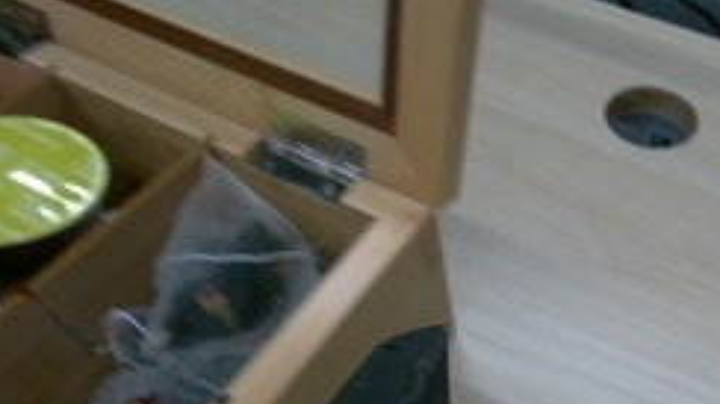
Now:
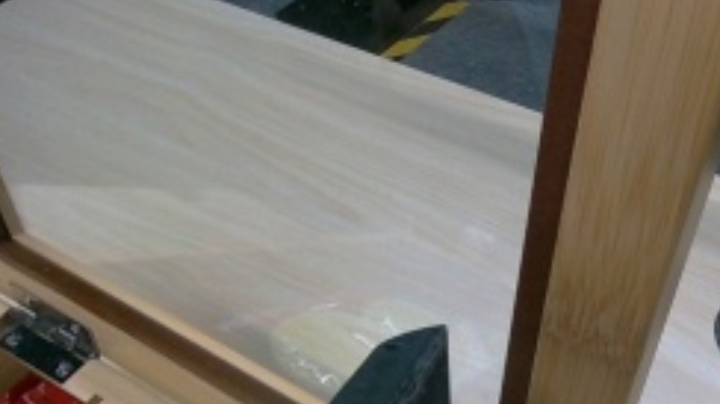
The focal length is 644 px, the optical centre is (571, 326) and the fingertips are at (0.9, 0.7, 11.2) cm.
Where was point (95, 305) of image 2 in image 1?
out of view
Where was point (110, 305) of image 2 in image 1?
out of view
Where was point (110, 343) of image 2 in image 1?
[64, 20]
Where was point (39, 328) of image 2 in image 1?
out of view
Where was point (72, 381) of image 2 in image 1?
[30, 56]
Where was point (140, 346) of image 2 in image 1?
[90, 16]
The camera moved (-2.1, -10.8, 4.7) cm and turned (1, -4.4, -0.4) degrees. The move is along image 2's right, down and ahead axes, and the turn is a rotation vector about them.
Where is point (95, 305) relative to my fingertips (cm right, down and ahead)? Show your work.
Same point in image 1: out of view, so can't triangulate
Depth by eye ≈ 19.0 cm
Right of the camera ≈ -14.2 cm
Down from the camera ≈ -0.6 cm
Offset = (right, down, depth) - fingertips = (-14.2, -0.6, 19.0) - (0.9, 0.7, 11.2) = (-15.1, -1.3, 7.8) cm
Between the fingers? no
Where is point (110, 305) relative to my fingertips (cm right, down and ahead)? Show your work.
Same point in image 1: out of view, so can't triangulate
Depth by eye ≈ 18.9 cm
Right of the camera ≈ -13.7 cm
Down from the camera ≈ -0.6 cm
Offset = (right, down, depth) - fingertips = (-13.7, -0.6, 18.9) - (0.9, 0.7, 11.2) = (-14.6, -1.3, 7.7) cm
Between the fingers? no
